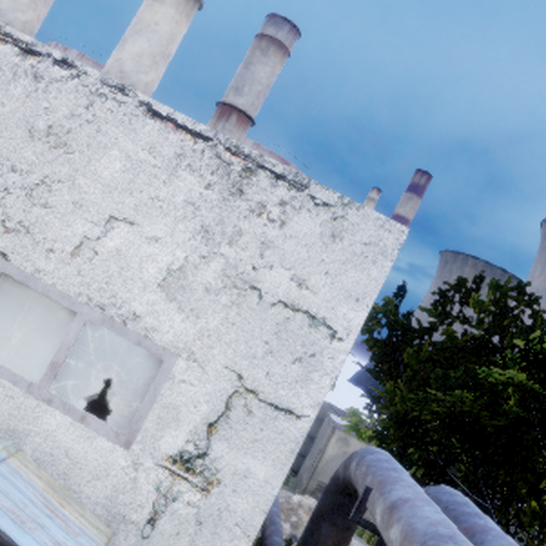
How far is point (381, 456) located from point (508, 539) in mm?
1563

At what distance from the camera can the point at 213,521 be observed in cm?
728

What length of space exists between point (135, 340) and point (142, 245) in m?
1.21

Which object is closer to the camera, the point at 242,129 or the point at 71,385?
the point at 71,385

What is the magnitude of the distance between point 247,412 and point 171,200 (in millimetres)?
2868

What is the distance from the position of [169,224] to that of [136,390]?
897 cm

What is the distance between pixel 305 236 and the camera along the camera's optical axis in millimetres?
7503

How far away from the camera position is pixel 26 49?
24.7ft

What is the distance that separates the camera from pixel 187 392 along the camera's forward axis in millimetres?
7355

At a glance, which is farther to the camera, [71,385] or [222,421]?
[71,385]

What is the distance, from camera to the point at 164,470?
7296mm

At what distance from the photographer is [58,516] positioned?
6562 millimetres

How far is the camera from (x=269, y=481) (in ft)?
24.0

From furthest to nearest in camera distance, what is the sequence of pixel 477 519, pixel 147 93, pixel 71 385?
pixel 147 93
pixel 71 385
pixel 477 519

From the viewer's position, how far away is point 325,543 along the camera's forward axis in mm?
7722

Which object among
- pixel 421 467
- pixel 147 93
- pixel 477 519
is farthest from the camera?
pixel 147 93

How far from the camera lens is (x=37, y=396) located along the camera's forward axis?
733 cm

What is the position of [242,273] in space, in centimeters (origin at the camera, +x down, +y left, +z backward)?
(-2, 42, -746)

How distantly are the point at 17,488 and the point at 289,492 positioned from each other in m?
20.1

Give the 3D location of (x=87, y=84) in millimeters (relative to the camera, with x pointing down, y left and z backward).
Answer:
(-2561, 2516, -7538)

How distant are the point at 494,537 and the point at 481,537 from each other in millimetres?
122

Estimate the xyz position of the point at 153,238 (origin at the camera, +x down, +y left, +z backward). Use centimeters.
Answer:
(-46, 158, -745)

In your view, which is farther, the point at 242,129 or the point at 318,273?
the point at 242,129
